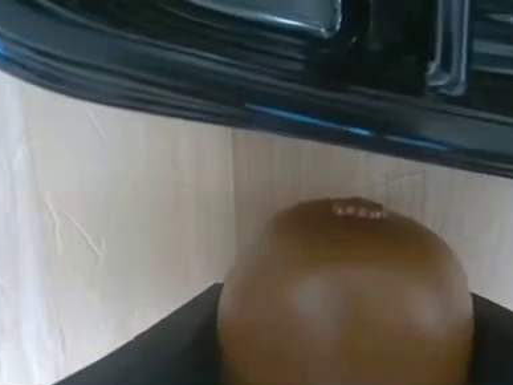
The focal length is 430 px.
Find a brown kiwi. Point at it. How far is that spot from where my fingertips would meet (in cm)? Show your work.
Where the fingertips would meet: at (338, 312), depth: about 10.9 cm
Brown kiwi: at (346, 306), depth: about 7.7 cm
Forward = object depth - fingertip depth = 7.7 - 10.9 = -3.2 cm
Right of the fingertips: about -0.2 cm
Down from the fingertips: about -0.7 cm
Total distance = sqrt(forward^2 + right^2 + down^2) = sqrt((-3.2)^2 + (-0.2)^2 + (-0.7)^2) = 3.3 cm
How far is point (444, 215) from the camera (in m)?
0.105
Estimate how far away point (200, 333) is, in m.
0.082
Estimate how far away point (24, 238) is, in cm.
10.4
